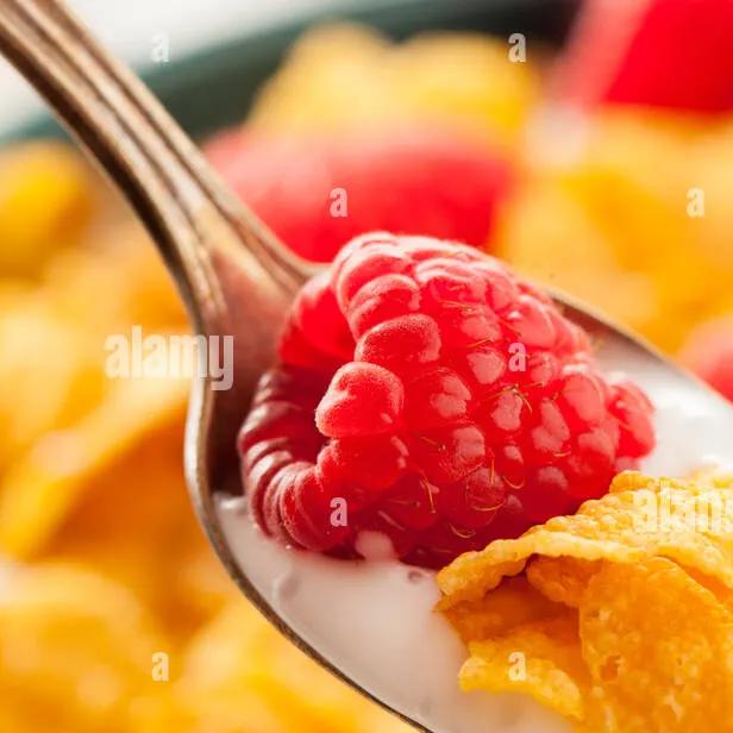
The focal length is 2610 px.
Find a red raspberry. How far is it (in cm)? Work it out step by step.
Pixel: (430, 409)
Endpoints: (242, 427), (640, 394)
Apparent span = √((640 - 242)² + (427 - 394)²) = 399 px
Real span ≈ 2.3 cm
Depth = focal length × real span / apparent span = 2610 × 2.3 / 399 = 15.0 cm
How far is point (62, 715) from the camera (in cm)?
19.6
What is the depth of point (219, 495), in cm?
15.9
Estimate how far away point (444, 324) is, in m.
0.149
